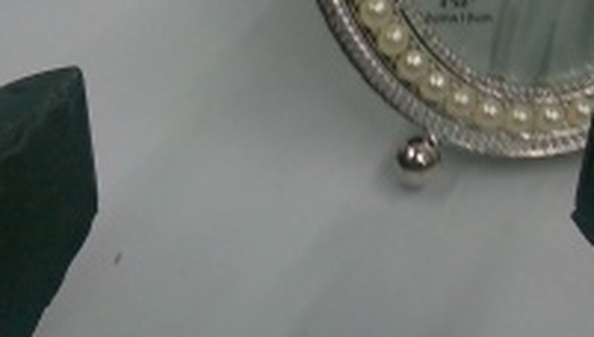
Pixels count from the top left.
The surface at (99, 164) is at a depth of 6.9 inches.
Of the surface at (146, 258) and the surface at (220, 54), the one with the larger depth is the surface at (220, 54).
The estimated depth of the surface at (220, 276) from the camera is 6.1 inches.
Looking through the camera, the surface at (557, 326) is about 5.8 inches away.
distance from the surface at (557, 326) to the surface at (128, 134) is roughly 4.7 inches
